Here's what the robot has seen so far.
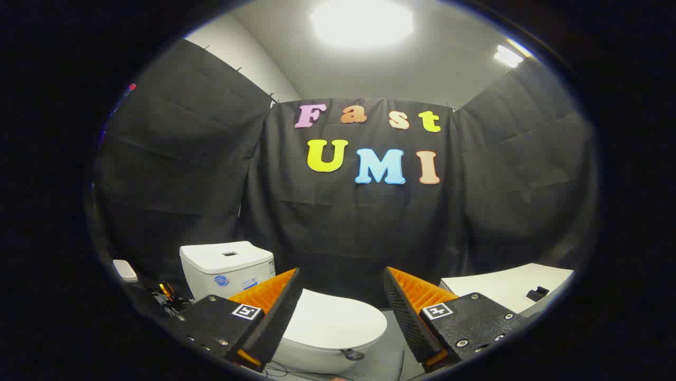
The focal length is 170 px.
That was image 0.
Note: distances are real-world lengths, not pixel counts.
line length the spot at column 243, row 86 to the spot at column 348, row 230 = 65.9 inches.
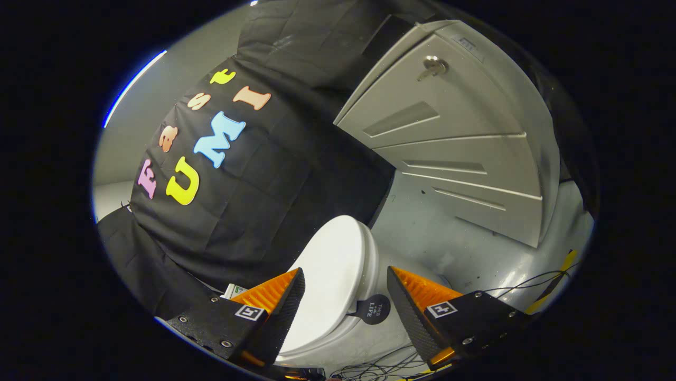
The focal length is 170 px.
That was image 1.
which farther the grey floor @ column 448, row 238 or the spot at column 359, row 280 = The grey floor @ column 448, row 238.
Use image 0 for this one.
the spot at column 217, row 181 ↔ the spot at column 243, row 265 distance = 34.8 inches.
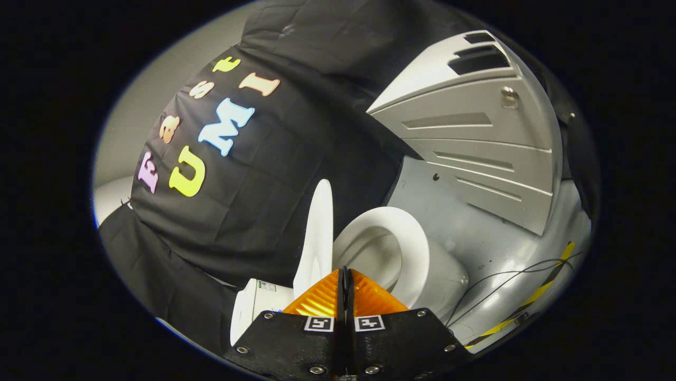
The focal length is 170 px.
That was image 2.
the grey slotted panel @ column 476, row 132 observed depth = 7.8 inches.
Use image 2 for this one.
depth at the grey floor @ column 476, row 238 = 21.8 inches.
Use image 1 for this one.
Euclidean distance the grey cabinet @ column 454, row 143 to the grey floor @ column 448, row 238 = 23.2 inches.
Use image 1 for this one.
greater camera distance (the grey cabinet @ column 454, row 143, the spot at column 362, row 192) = The spot at column 362, row 192.
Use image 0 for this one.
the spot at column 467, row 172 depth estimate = 41.3 inches.
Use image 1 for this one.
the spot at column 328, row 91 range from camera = 36.4 inches.
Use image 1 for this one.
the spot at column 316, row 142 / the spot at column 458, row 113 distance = 41.7 inches.
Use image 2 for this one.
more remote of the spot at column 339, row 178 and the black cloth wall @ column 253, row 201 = The spot at column 339, row 178.
